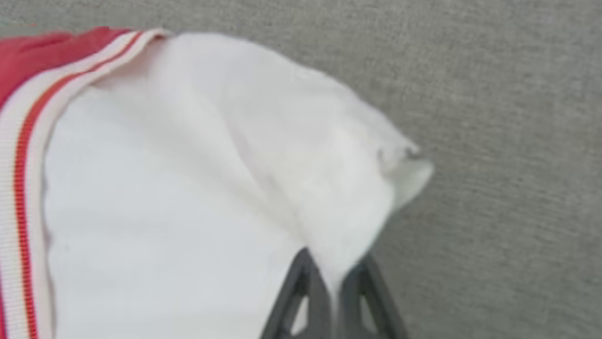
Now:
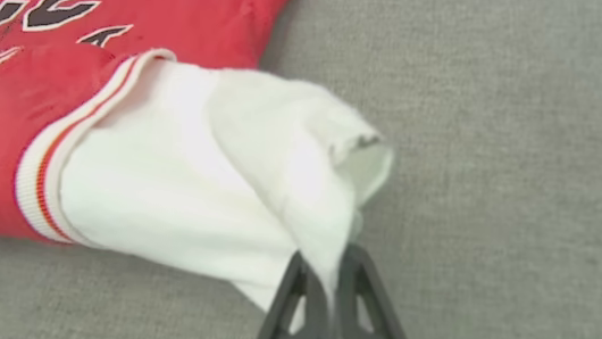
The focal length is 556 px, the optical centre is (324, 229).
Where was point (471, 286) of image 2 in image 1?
out of view
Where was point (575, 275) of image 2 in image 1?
out of view
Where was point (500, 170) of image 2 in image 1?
out of view
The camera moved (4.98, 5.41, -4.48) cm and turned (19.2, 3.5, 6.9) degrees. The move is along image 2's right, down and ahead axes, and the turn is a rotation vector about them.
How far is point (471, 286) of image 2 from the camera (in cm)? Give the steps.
In image 1: out of view, so can't triangulate
Estimated depth: about 17.2 cm
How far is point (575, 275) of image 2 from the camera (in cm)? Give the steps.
In image 1: out of view, so can't triangulate
Estimated depth: about 16.9 cm
